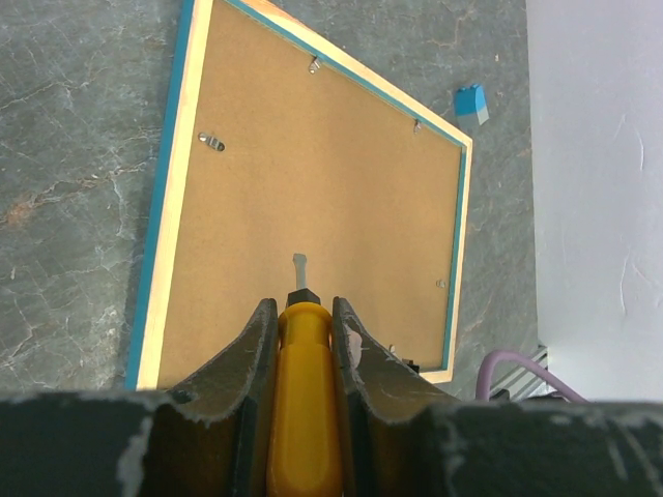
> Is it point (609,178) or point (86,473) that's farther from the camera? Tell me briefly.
Point (609,178), by depth.
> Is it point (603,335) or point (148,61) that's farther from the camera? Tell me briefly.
Point (603,335), by depth.
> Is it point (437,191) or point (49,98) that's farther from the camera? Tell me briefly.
Point (437,191), by depth.
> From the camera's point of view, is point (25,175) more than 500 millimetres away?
No
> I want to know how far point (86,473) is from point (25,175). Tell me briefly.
Roughly 296 millimetres.
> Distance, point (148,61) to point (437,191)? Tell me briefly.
approx 394 millimetres
